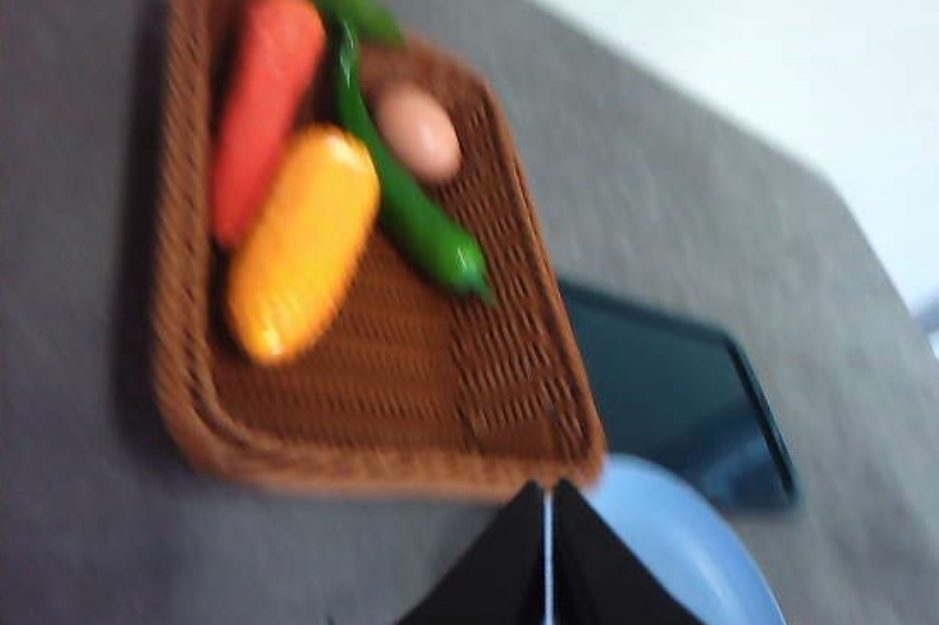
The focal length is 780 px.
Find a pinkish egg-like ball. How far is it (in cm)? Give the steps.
Location: (420, 132)
Edges: (384, 84), (453, 175)
Span in pixels = √((453 - 384)² + (175 - 84)²) = 114 px
Actual span ≈ 7.0 cm
Depth = focal length · actual span / span in pixels = 780 · 7.0 / 114 = 47.9 cm
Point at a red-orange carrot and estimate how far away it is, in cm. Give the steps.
Location: (264, 81)
Edges: (225, 111), (294, 126)
Span in pixels = √((294 - 225)² + (126 - 111)²) = 71 px
Actual span ≈ 3.2 cm
Depth = focal length · actual span / span in pixels = 780 · 3.2 / 71 = 35.2 cm
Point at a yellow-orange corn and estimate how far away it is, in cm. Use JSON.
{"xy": [302, 245], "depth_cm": 32.2}
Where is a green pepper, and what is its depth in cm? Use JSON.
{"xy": [410, 209], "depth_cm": 41.7}
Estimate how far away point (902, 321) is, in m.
1.054
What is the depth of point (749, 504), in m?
0.543
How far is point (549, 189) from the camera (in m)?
0.608
